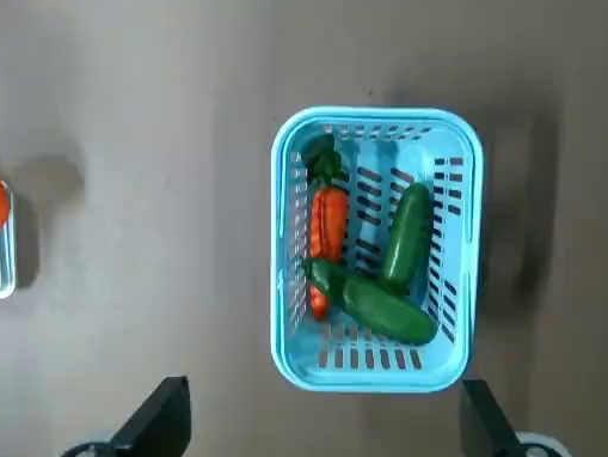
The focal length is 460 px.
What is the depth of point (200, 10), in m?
0.553
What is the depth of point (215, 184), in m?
0.580
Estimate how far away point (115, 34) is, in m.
0.555
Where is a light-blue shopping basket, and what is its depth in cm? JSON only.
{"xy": [286, 255], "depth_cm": 44.9}
